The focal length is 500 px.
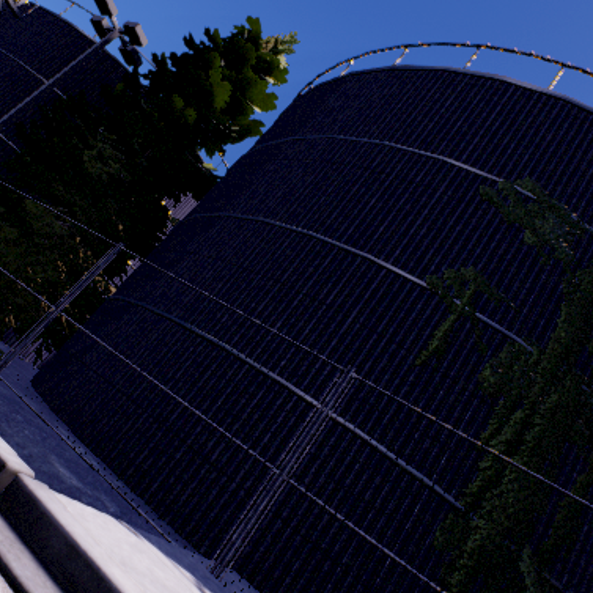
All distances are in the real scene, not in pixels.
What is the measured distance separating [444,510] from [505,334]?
3.29 meters

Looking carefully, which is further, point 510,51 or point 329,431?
point 510,51

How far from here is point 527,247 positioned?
33.7ft

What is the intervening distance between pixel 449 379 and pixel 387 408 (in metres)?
1.23

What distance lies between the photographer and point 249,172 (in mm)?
13923

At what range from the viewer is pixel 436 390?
8982 millimetres

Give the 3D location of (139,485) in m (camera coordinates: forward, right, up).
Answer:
(8.51, -2.69, -3.18)

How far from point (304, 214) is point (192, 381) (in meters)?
4.48

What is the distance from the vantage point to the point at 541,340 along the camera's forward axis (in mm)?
9585

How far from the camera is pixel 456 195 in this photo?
426 inches

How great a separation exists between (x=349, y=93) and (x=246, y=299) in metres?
7.38

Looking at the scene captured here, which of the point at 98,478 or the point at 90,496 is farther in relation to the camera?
the point at 98,478

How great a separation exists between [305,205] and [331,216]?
79 centimetres

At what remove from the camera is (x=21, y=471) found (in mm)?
3590

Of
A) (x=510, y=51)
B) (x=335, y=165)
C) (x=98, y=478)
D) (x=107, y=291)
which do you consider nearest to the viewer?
(x=98, y=478)

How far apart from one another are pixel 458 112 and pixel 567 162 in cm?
263

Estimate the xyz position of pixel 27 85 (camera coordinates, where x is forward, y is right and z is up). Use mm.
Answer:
(20405, -11517, 9038)

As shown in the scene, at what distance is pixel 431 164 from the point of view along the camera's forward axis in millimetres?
11310

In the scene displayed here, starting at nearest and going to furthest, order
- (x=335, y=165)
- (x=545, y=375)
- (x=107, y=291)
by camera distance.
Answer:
(x=545, y=375)
(x=335, y=165)
(x=107, y=291)

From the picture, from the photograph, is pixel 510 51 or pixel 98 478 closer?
pixel 98 478

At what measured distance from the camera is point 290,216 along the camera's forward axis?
451 inches

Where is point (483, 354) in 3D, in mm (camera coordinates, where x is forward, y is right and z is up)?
(9312, 3315, -1014)

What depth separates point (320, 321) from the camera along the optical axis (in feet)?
31.6
